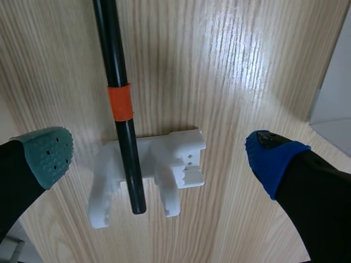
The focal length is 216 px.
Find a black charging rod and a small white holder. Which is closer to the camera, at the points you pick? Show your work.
Black charging rod: at (118, 71), depth ≈ 11.7 cm
Small white holder: at (177, 159), depth ≈ 16.1 cm
Compare the depths: 11.7 < 16.1
Closer to the camera: black charging rod
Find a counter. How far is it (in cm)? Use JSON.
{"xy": [241, 65], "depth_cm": 15.7}
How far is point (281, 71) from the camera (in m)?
0.165
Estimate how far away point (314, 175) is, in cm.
6.9
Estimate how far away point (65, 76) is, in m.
0.140
